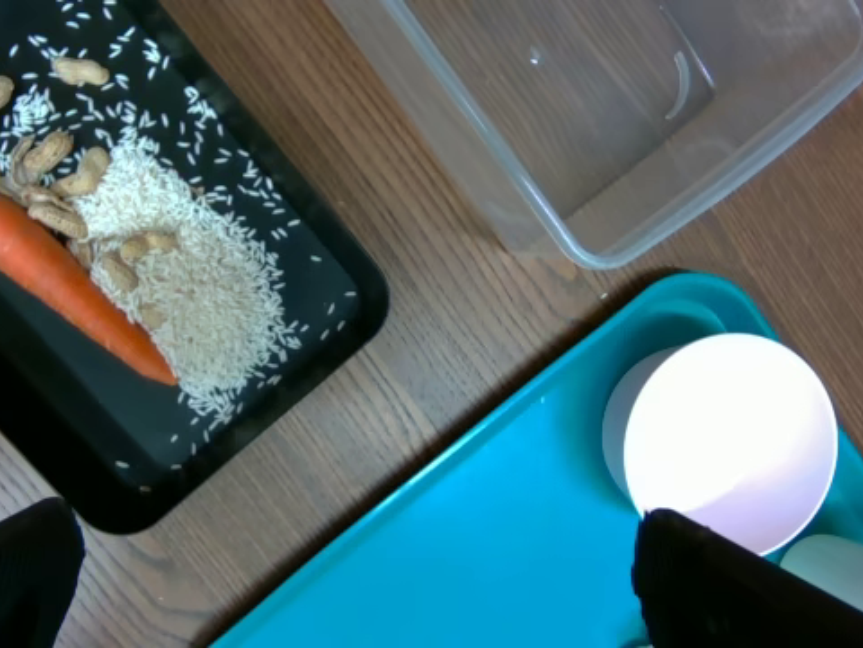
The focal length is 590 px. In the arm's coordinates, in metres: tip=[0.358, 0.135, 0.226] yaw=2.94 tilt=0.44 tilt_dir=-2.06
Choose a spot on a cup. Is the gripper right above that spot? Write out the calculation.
Cup: at (720, 423)
Where the gripper would land: (304, 372)
Gap right in the image ≈ 0.237 m
Gap up in the image ≈ -0.030 m
Image right, in the arm's axes = (cos(yaw), sin(yaw)) = (cos(2.94), sin(2.94)) = (-0.980, 0.200)
Image up, in the arm's axes = (-sin(yaw), cos(yaw)) = (-0.200, -0.980)
Move = gap right × image right + gap up × image up = 0.237 × (-0.980, 0.200) + (-0.030) × (-0.200, -0.980) = (-0.226, 0.077) m
New position = tip + move = (0.358, 0.135) + (-0.226, 0.077) = (0.132, 0.212) m
Length of the move = √((-0.226)² + 0.077²) = 0.239 m
Lined up (within 0.02 m)? 0.239 ≥ 0.02, so no
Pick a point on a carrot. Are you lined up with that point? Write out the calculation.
Carrot: at (8, 240)
Where the gripper would land: (304, 372)
Gap right in the image ≈ -0.143 m
Gap up in the image ≈ 0.067 m
Image right, in the arm's axes = (cos(yaw), sin(yaw)) = (cos(2.94), sin(2.94)) = (-0.980, 0.200)
Image up, in the arm's axes = (-sin(yaw), cos(yaw)) = (-0.200, -0.980)
Move = gap right × image right + gap up × image up = -0.143 × (-0.980, 0.200) + 0.067 × (-0.200, -0.980) = (0.127, -0.094) m
New position = tip + move = (0.358, 0.135) + (0.127, -0.094) = (0.485, 0.041) m
Length of the move = √(0.127² + (-0.094)²) = 0.158 m
Lined up (within 0.02 m)? 0.158 ≥ 0.02, so no
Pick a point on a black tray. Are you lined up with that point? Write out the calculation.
Black tray: at (20, 360)
Where the gripper would land: (304, 372)
Gap right in the image ≈ -0.149 m
Gap up in the image ≈ 0.006 m
Image right, in the arm's axes = (cos(yaw), sin(yaw)) = (cos(2.94), sin(2.94)) = (-0.980, 0.200)
Image up, in the arm's axes = (-sin(yaw), cos(yaw)) = (-0.200, -0.980)
Move = gap right × image right + gap up × image up = -0.149 × (-0.980, 0.200) + 0.006 × (-0.200, -0.980) = (0.145, -0.036) m
New position = tip + move = (0.358, 0.135) + (0.145, -0.036) = (0.503, 0.099) m
Length of the move = √(0.145² + (-0.036)²) = 0.149 m
Lined up (within 0.02 m)? 0.149 ≥ 0.02, so no
